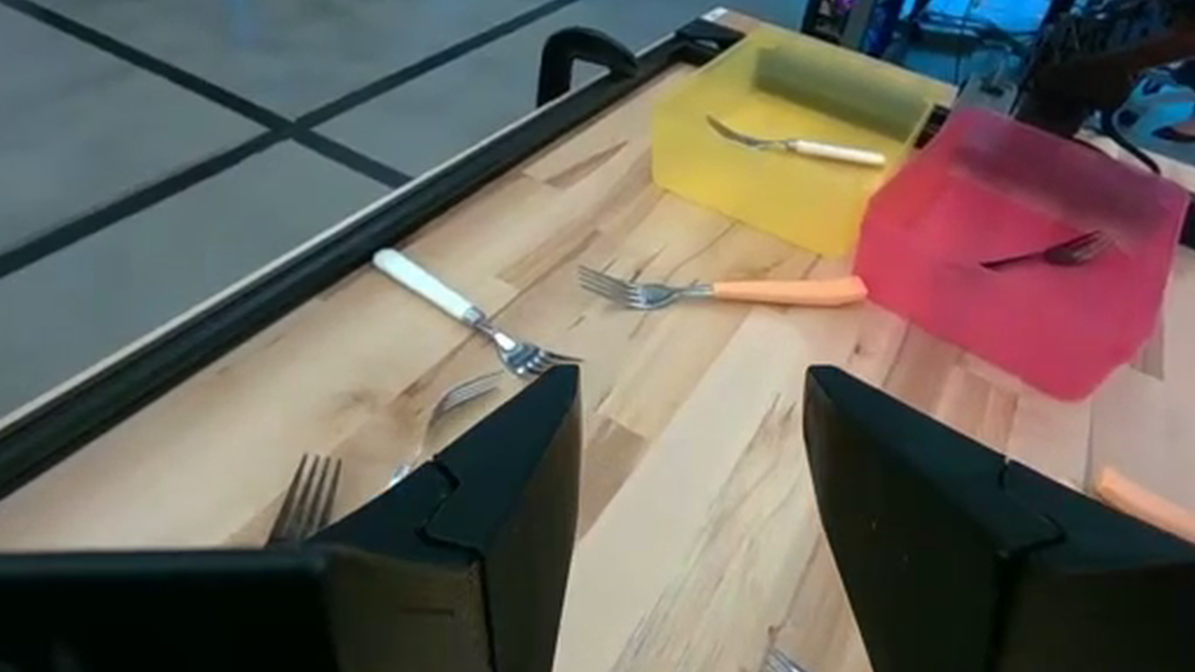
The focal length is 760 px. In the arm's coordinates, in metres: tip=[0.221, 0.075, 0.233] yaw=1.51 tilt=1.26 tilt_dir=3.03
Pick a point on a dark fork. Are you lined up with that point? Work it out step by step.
Dark fork: at (318, 502)
Spot straight below the gripper: below the picture
Error right in the picture ≈ -0.122 m
Error up in the picture ≈ 0.138 m
Picture right, in the arm's axes = (cos(yaw), sin(yaw)) = (cos(1.51), sin(1.51)) = (0.061, 0.998)
Picture up, in the arm's axes = (-sin(yaw), cos(yaw)) = (-0.998, 0.061)
Move = error right × picture right + error up × picture up = -0.122 × (0.061, 0.998) + 0.138 × (-0.998, 0.061) = (-0.145, -0.113) m
Target = tip + move = (0.221, 0.075) + (-0.145, -0.113) = (0.076, -0.038) m
Length of the move = √((-0.145)² + (-0.113)²) = 0.184 m
Lined up (within 0.02 m)? 0.184 ≥ 0.02, so no
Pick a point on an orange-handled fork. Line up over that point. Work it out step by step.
Orange-handled fork: at (815, 292)
Spot straight below the gripper: below the picture
Error right in the picture ≈ 0.154 m
Error up in the picture ≈ 0.322 m
Picture right, in the arm's axes = (cos(yaw), sin(yaw)) = (cos(1.51), sin(1.51)) = (0.061, 0.998)
Picture up, in the arm's axes = (-sin(yaw), cos(yaw)) = (-0.998, 0.061)
Move = error right × picture right + error up × picture up = 0.154 × (0.061, 0.998) + 0.322 × (-0.998, 0.061) = (-0.312, 0.173) m
Target = tip + move = (0.221, 0.075) + (-0.312, 0.173) = (-0.091, 0.248) m
Length of the move = √((-0.312)² + 0.173²) = 0.357 m
Lined up before the move (within 0.02 m)? 0.357 ≥ 0.02, so no
